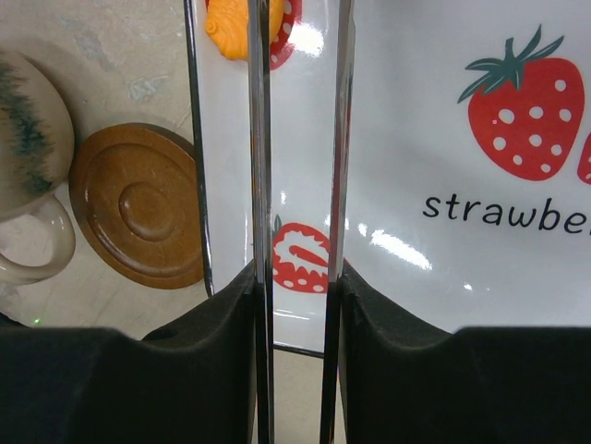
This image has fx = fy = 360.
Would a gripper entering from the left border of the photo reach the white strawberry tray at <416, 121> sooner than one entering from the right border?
No
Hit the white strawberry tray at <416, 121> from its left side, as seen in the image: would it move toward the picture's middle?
No
